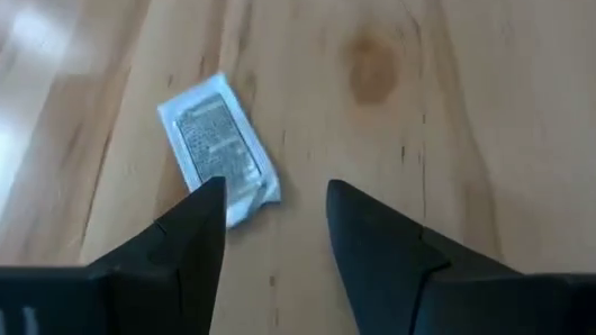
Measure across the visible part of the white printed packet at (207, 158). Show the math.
Actual span: about 3.1 cm
Edge pixels: (182, 173), (254, 134)
Apparent span = sqrt((254 - 182)^2 + (173 - 134)^2) = 82 px
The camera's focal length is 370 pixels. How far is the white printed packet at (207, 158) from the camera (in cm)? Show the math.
Distance = focal length * actual span / apparent span = 370 * 3.1 / 82 = 14.0 cm
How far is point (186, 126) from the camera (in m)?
0.15
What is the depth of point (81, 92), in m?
0.17
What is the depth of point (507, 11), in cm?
14.0
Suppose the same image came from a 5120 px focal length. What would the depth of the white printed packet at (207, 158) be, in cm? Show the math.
Distance = focal length * actual span / apparent span = 5120 * 3.1 / 82 = 193.6 cm
